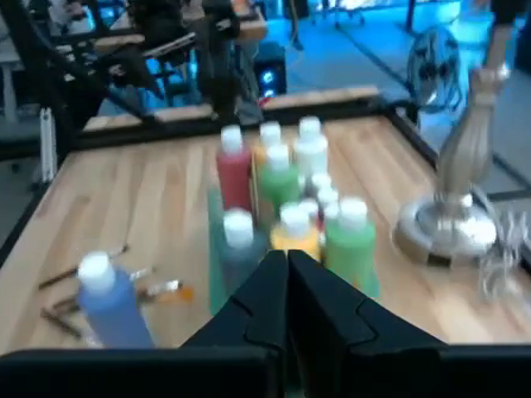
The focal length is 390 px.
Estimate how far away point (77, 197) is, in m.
0.716
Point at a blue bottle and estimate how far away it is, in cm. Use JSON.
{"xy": [107, 296], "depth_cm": 33.2}
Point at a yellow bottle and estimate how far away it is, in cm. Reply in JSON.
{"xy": [295, 235], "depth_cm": 36.3}
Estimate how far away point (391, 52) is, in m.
3.957
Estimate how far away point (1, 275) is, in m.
0.564
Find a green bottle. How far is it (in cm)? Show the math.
Position in the image: (278, 188)
Opposite edges: (258, 187), (299, 187)
Apparent span = 299 - 258 = 41 px
True span: about 5.0 cm
Distance from the camera = focal length * true span / apparent span = 390 * 5.0 / 41 = 47.6 cm
